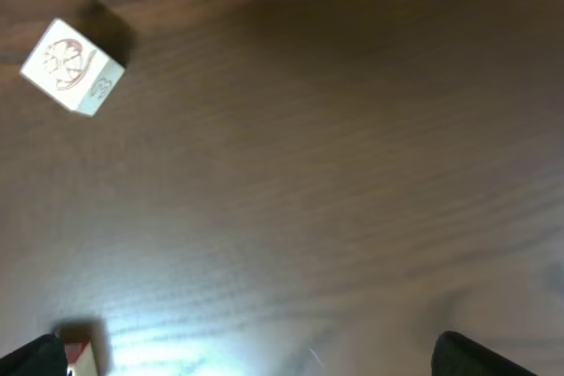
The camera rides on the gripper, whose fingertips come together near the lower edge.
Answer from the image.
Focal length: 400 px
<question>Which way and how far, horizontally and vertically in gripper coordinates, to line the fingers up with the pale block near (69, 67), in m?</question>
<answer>Shift 0.080 m left and 0.059 m up.</answer>
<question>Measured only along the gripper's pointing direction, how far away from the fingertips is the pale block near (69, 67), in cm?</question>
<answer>12.0 cm in the pointing direction.</answer>
